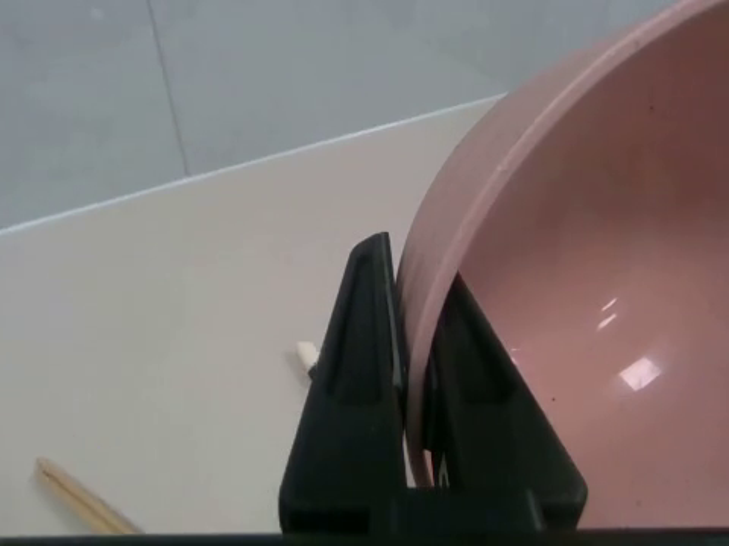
> Which sits in front relative to the camera, the point at (225, 357) or the point at (532, 175)? Return JSON.
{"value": "point at (532, 175)"}
> If I drew a straight line from the point at (532, 175) to the point at (225, 357), how long would it be in inches? Return JSON.
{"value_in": 14.0}
> Give the 3D distance separating the point at (290, 373) and the point at (363, 360). In inches, please. Return JSON.
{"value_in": 13.7}
